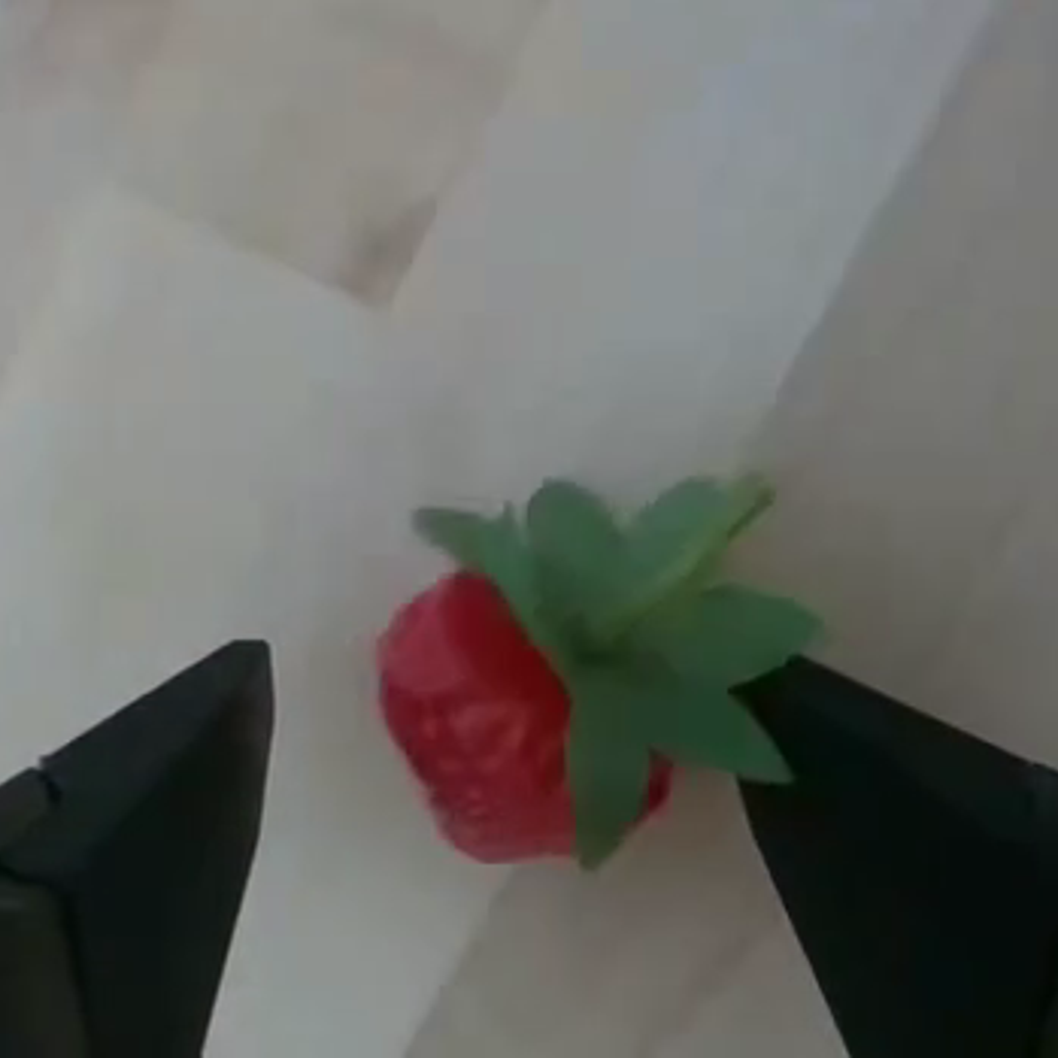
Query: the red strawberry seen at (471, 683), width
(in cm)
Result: 1.7 centimetres.
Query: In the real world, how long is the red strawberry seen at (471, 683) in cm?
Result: 2.8 centimetres.
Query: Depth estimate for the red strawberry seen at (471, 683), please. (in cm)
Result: 9.0 centimetres.
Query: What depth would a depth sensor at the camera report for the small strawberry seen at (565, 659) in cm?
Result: 9.1 centimetres.
